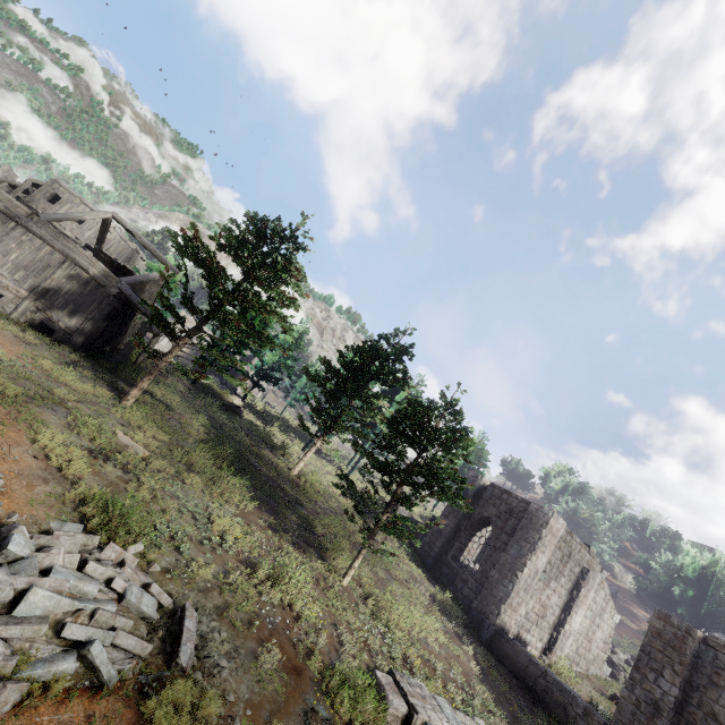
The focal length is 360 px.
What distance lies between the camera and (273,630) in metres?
7.93

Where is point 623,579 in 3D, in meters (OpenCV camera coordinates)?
(51.32, 42.64, 71.25)

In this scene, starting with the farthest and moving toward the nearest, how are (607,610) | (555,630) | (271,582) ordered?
1. (607,610)
2. (555,630)
3. (271,582)

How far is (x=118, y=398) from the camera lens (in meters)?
14.6

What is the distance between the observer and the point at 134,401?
15.6 meters

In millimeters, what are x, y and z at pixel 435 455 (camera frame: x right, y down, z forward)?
(2708, 3464, 13438)

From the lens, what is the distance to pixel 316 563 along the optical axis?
12.2 meters

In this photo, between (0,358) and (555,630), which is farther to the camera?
(555,630)

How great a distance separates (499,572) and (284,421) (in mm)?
28475

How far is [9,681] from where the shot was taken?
428 cm

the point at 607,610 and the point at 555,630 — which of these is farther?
the point at 607,610

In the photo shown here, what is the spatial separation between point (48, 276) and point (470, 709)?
938 inches

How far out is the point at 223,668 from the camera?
6301 millimetres

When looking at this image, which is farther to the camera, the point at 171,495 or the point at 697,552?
the point at 697,552

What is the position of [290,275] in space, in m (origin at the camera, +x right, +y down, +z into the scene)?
(-3.42, -4.12, 17.23)

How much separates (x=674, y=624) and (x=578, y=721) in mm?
4888

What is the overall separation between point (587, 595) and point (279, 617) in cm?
1955

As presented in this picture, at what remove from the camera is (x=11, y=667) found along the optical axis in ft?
14.6

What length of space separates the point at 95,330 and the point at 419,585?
20.8m

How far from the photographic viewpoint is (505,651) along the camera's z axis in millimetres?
15836

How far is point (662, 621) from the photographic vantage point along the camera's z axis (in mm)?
13219

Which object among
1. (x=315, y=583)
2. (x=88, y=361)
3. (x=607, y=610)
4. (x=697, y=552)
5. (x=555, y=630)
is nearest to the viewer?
(x=315, y=583)

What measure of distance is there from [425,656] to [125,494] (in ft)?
33.4
